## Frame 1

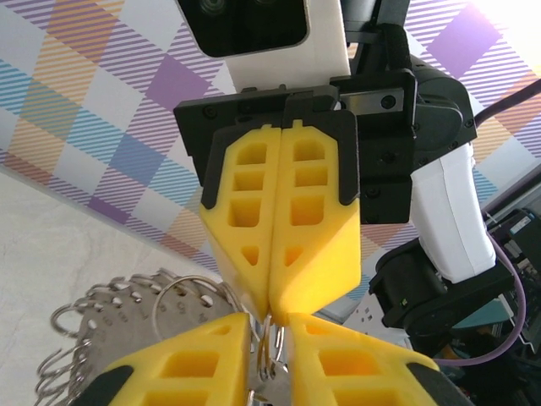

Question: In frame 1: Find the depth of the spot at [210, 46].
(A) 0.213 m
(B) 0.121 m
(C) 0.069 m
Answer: (B) 0.121 m

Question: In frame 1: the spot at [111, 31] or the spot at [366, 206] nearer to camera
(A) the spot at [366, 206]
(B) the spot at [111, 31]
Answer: (A) the spot at [366, 206]

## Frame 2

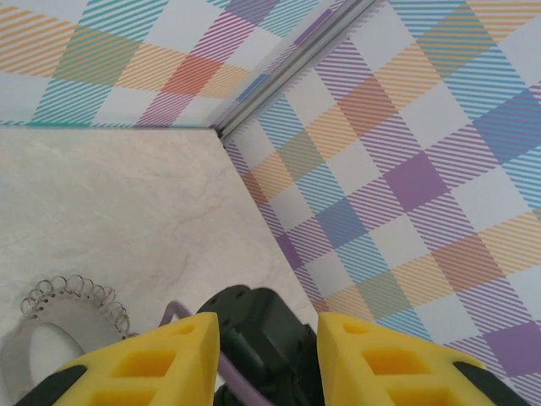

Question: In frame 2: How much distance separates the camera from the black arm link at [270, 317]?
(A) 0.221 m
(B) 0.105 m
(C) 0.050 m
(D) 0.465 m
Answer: (A) 0.221 m

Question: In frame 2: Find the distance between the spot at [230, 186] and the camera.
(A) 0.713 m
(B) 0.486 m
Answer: (A) 0.713 m

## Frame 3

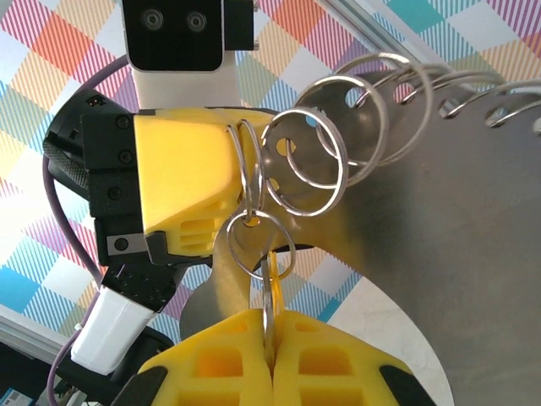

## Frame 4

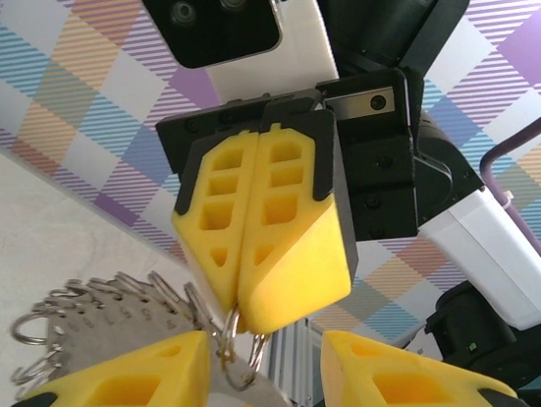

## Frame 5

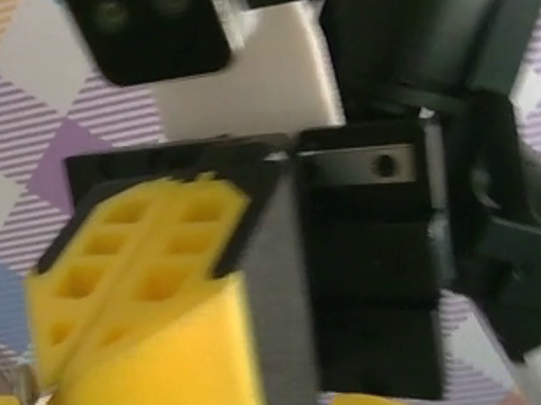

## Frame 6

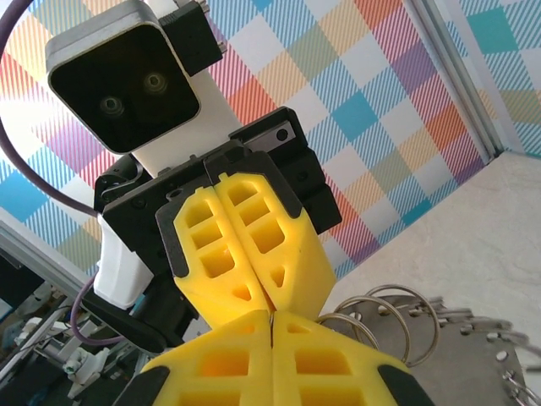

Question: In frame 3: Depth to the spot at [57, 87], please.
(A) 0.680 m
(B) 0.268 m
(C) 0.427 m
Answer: (A) 0.680 m

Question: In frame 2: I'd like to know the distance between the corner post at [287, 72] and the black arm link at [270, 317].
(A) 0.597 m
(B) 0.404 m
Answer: (A) 0.597 m

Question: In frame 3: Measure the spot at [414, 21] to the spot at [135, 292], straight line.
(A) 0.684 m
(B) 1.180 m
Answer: (A) 0.684 m

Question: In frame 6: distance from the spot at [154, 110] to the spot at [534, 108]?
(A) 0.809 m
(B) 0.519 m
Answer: (A) 0.809 m

